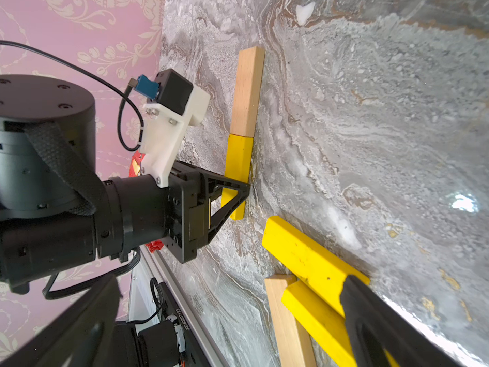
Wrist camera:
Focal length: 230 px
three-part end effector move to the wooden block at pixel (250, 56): right: 2.4 centimetres, up: 6.9 centimetres, forward: 20.4 centimetres
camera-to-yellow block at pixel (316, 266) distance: 18.2 centimetres
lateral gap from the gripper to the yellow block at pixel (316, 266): right: 7.0 centimetres
